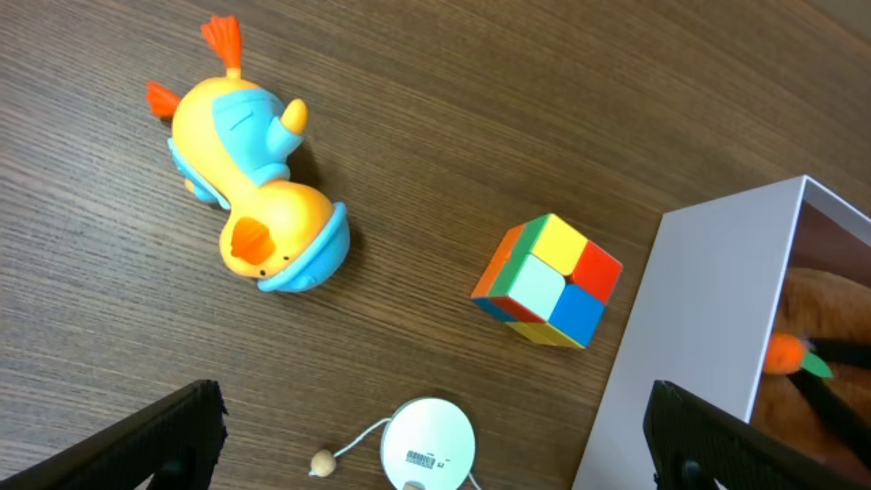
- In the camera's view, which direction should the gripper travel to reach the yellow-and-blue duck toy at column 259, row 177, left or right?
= left
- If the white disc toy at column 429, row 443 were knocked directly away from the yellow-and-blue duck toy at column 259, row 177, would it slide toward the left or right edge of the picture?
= right
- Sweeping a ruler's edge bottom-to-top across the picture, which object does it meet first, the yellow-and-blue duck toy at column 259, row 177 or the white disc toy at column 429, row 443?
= the white disc toy
